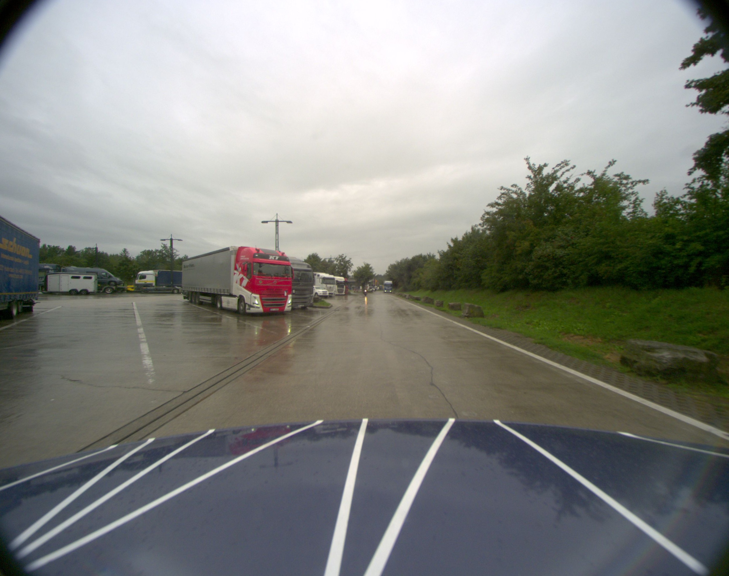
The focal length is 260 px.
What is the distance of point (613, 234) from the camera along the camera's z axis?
9482 millimetres

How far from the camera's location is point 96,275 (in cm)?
3244

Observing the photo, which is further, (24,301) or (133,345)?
(24,301)

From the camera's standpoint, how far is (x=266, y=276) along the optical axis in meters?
13.9

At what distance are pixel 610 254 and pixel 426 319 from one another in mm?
7369

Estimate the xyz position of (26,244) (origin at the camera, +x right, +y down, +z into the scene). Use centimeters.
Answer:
(-1559, -213, 1177)

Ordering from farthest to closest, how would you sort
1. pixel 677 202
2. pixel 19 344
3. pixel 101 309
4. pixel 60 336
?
pixel 101 309 > pixel 677 202 > pixel 60 336 > pixel 19 344

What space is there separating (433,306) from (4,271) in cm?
2218

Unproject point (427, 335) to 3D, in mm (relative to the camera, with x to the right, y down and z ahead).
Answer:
(2059, 1478, 8584)

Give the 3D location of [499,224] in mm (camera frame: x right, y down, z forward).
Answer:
(7787, -3894, 14953)

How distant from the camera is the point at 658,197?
9239 mm

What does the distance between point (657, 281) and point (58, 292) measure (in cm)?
5130

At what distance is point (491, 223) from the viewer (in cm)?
1496

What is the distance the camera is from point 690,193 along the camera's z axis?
7871 mm

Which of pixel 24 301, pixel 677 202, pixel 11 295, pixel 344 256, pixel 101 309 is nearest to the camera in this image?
pixel 677 202

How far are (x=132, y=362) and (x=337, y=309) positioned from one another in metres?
14.4

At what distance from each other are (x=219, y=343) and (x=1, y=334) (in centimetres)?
753

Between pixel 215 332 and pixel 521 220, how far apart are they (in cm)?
1618

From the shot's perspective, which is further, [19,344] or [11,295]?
[11,295]

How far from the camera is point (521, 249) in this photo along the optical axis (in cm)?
1316

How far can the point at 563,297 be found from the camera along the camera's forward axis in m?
11.2

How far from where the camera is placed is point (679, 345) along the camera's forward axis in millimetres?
5694

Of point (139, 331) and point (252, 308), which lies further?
point (252, 308)
